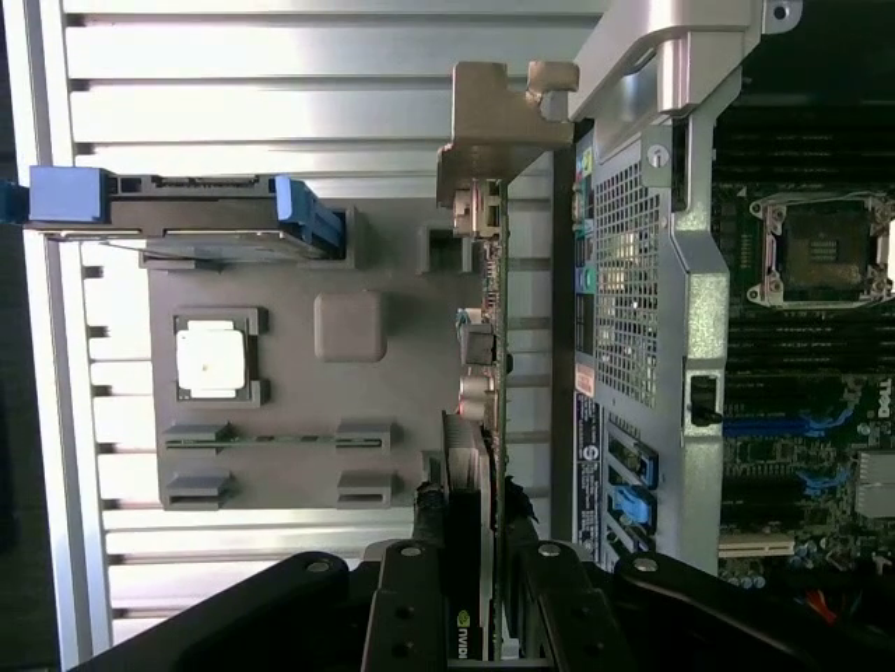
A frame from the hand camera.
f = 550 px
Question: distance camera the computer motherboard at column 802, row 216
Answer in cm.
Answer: Maybe 35.5 cm.

